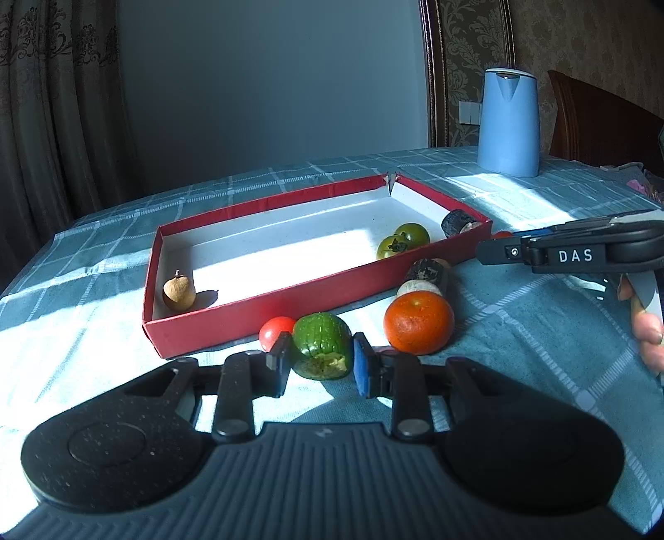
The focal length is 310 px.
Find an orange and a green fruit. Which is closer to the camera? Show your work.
Orange: pixel (417, 322), depth: about 17.1 cm
Green fruit: pixel (321, 343), depth: about 13.8 cm
Compare the depths: 13.8 < 17.1
Closer to the camera: green fruit
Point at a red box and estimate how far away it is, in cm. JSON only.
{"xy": [266, 310], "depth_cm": 20.1}
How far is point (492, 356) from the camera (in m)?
0.162
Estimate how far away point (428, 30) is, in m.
0.834
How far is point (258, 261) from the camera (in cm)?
29.9
